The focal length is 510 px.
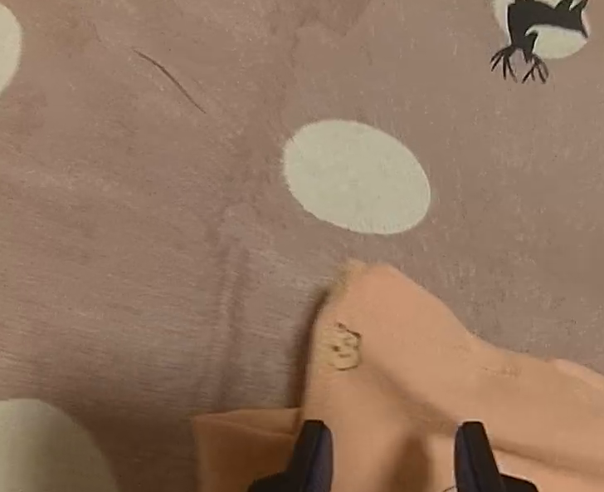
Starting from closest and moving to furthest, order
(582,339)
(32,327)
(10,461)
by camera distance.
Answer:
1. (10,461)
2. (32,327)
3. (582,339)

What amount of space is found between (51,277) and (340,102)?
0.469 feet

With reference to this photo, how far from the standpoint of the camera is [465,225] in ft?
0.681

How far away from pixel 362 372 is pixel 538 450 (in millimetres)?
65

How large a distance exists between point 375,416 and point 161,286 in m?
0.078

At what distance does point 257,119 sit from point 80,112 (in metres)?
0.073

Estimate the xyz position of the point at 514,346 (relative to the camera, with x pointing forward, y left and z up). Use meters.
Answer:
(0.180, -0.082, -0.038)

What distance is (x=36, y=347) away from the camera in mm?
135

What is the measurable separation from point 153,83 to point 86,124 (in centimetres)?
3.3

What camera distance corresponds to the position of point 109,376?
0.136m

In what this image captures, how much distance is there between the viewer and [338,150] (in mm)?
211

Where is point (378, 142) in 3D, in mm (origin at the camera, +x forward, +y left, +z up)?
(219, -33, 46)

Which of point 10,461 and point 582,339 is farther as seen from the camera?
point 582,339

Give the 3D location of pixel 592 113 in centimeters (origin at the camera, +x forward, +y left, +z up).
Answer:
(25.9, -16.7, 8.5)

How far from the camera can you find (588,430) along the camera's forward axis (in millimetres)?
153

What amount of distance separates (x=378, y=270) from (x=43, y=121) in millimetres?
140

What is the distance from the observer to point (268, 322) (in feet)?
0.528

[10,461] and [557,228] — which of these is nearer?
[10,461]

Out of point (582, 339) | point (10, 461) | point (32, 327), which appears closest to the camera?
point (10, 461)

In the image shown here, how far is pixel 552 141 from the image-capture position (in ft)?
0.818

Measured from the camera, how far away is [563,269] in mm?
211

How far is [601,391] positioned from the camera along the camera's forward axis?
0.168 metres

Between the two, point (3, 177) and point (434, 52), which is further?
point (434, 52)
